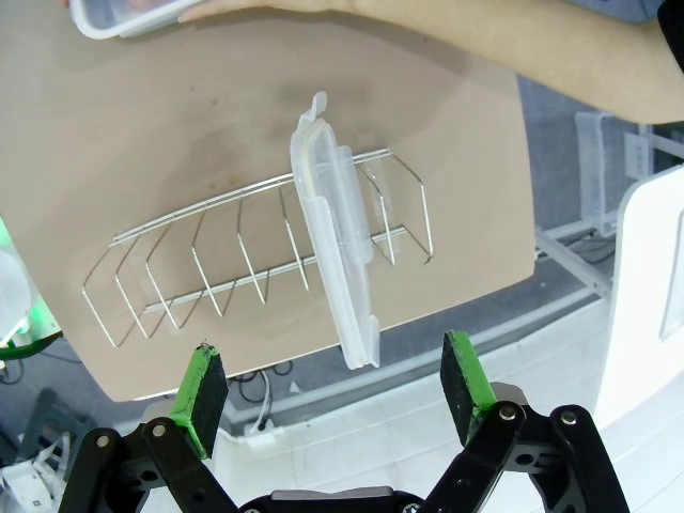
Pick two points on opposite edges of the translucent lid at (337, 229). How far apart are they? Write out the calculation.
True size ≈ 17.8 cm
Opposite edges: (310, 110), (368, 362)
Size in the image = √((368 - 310)² + (362 - 110)²) = 259 px
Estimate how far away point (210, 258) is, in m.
0.39
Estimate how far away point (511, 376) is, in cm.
147.3
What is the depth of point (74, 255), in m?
0.36
